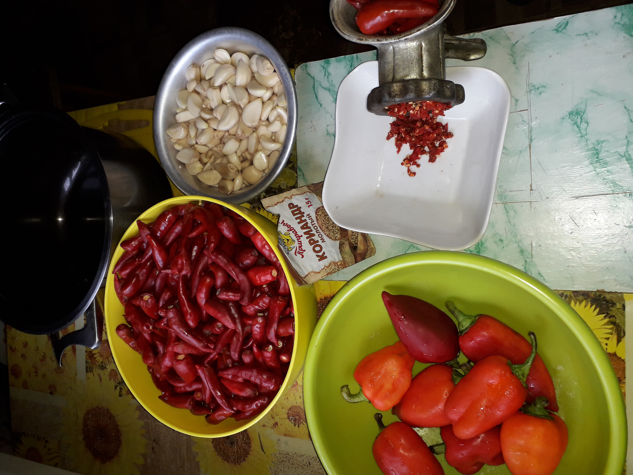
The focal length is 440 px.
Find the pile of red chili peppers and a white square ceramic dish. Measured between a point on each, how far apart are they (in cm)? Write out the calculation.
Pile of red chili peppers: pixel (206, 310), depth ≈ 38.0 cm
White square ceramic dish: pixel (434, 185), depth ≈ 39.8 cm
Gap across the image ≈ 22.9 cm
Depth gap = 39.8 - 38.0 = 1.8 cm
Straight-line distance = √(gap across the image² + depth gap²) = √(22.9² + 1.8²) = 23.0 cm
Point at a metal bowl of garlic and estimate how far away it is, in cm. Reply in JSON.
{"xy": [172, 108], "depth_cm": 41.8}
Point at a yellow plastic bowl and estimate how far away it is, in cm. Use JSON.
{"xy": [139, 369], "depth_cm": 40.5}
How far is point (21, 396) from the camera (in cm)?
53.1
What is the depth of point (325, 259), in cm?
37.9
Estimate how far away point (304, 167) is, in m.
0.43
